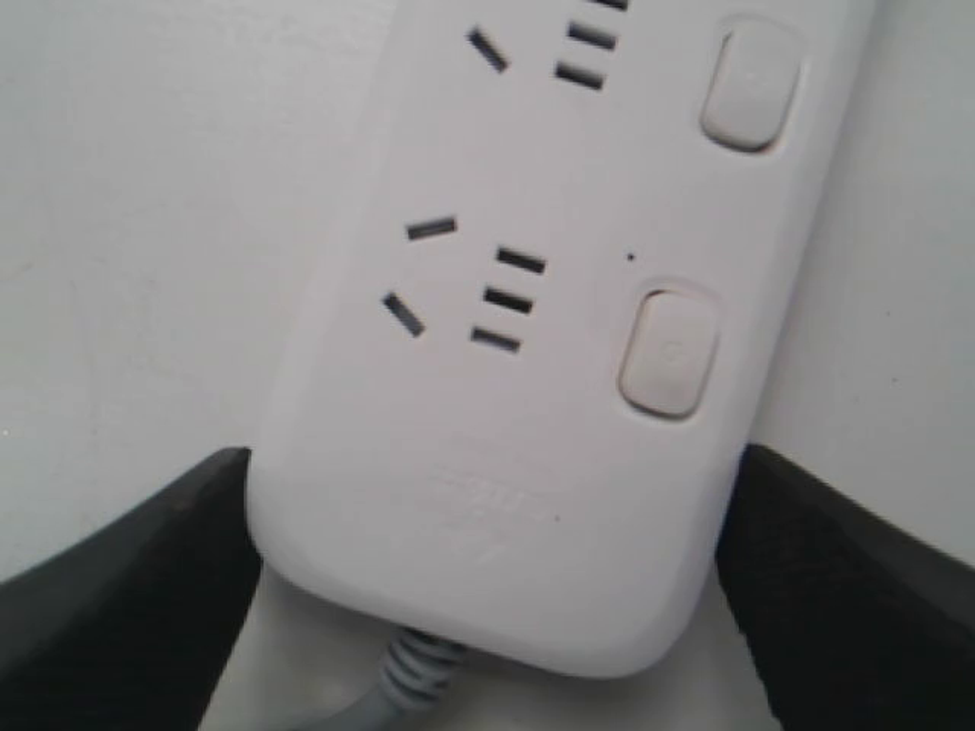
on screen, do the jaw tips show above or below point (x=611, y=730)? above
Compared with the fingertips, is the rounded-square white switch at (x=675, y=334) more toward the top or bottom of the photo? top
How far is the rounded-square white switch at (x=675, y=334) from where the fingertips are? approx 1.7 inches
